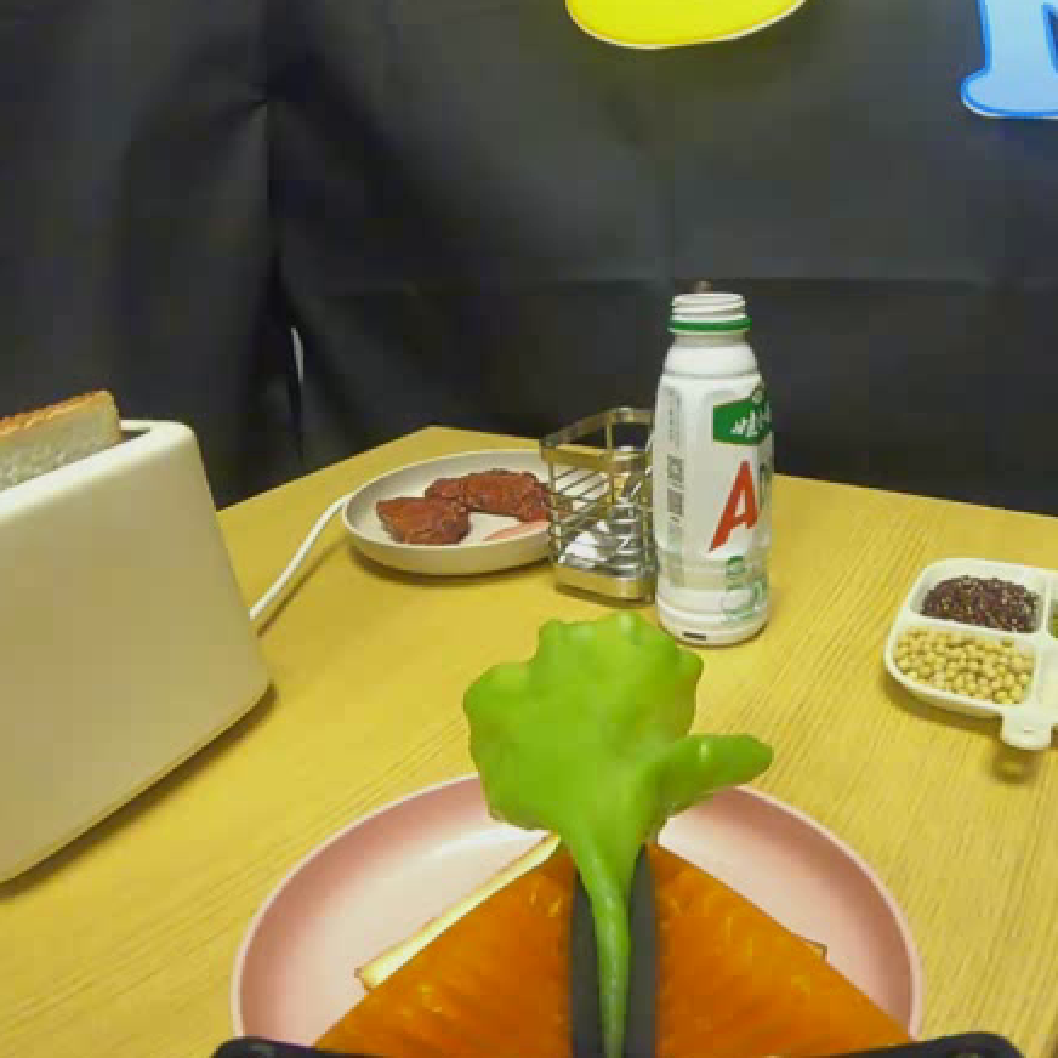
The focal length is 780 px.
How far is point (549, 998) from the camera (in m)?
0.085
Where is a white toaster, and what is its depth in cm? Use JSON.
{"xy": [42, 668], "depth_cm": 24.3}
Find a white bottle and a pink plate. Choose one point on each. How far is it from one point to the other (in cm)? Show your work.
White bottle: at (714, 474), depth ≈ 37.8 cm
Pink plate: at (328, 923), depth ≈ 22.3 cm
Gap in the image plane ≈ 23.7 cm
Depth gap = 37.8 - 22.3 = 15.5 cm
Straight-line distance = √(gap in the image plane² + depth gap²) = √(23.7² + 15.5²) = 28.3 cm
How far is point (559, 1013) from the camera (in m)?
0.081
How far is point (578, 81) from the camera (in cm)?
64.1
